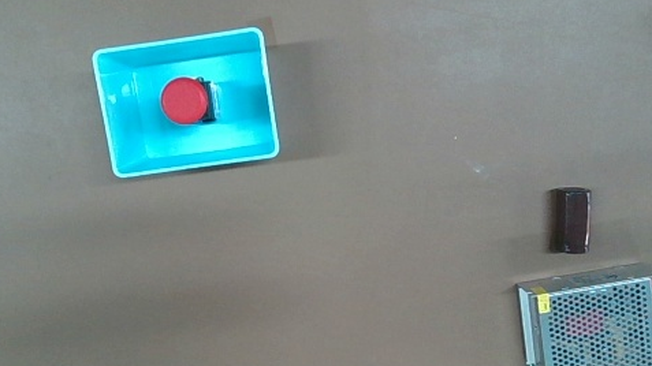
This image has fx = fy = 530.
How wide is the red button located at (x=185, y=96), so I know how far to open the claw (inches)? I'd estimate 1.5 in.
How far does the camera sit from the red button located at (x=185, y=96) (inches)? 17.1 in from the camera.
